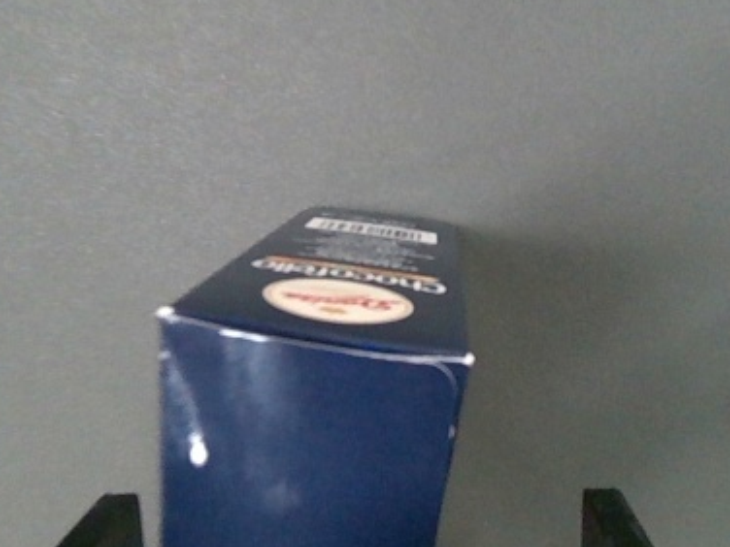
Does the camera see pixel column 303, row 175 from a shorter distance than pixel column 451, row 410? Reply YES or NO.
NO
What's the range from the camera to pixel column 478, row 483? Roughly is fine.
Estimated at 24 cm.
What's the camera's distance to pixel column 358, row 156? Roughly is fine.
Roughly 23 cm from the viewpoint.
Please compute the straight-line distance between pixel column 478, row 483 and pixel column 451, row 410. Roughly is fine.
15 cm or so.
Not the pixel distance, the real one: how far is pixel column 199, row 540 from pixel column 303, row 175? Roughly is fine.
roughly 14 cm
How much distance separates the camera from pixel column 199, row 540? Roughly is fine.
11 cm, roughly.
